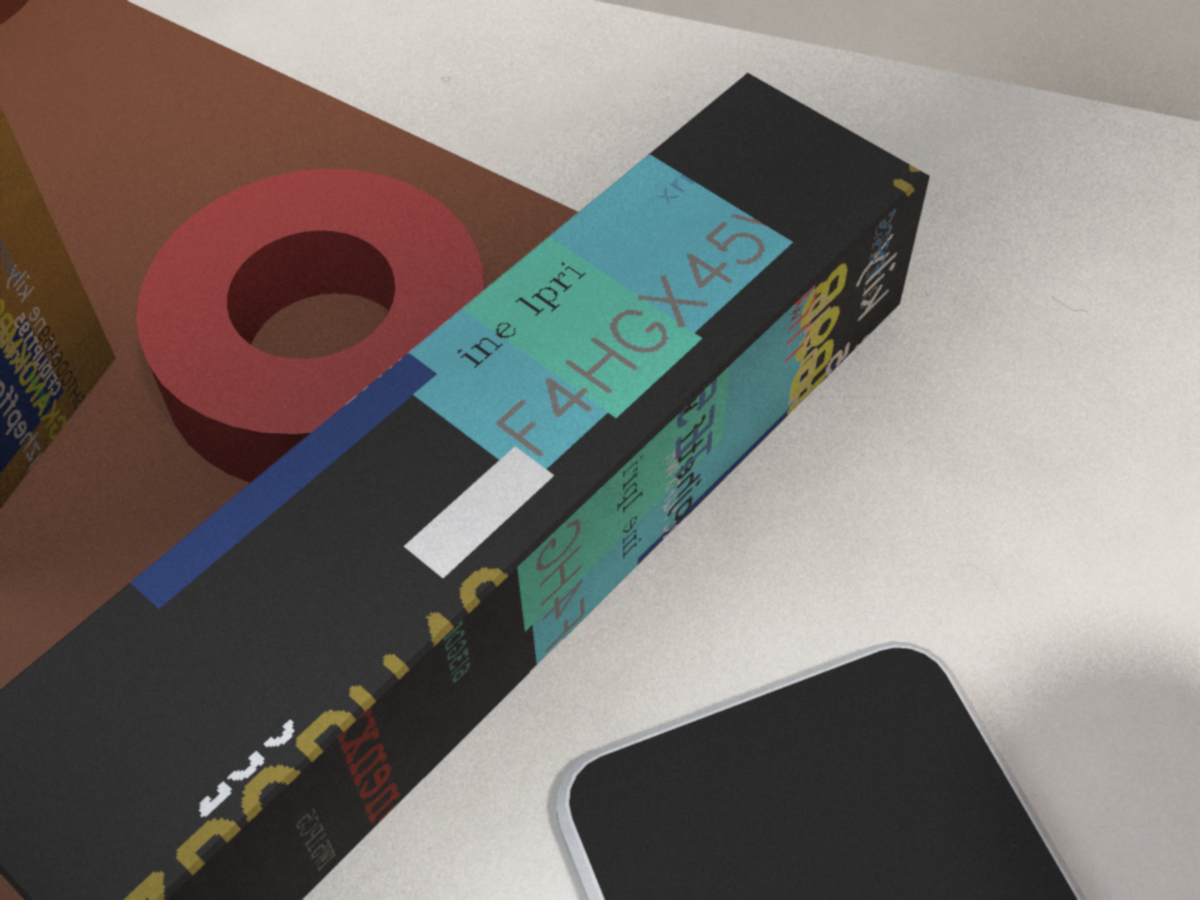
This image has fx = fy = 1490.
<question>Of pixel [924, 858] and pixel [1139, 289], which sits deeper in the scene?</question>
<answer>Pixel [1139, 289] is further away.</answer>
<question>Which is nearer in depth, pixel [266, 786] or pixel [723, 318]?</question>
<answer>It's pixel [266, 786].</answer>
<question>Which would the camera see as farther away: pixel [883, 592] or pixel [1029, 881]?</question>
<answer>The more distant is pixel [883, 592].</answer>
<question>Guess how far pixel [660, 510] is from the lens.</question>
<answer>I'd estimate 26.3 centimetres.</answer>
<question>What is the Euclidean distance between pixel [883, 592] and pixel [266, 786]?</question>
<answer>About 11.6 centimetres, straight-line.</answer>
<question>how far is pixel [1139, 289] from pixel [1029, 881] in real life</question>
<answer>Straight line: 13.4 centimetres.</answer>
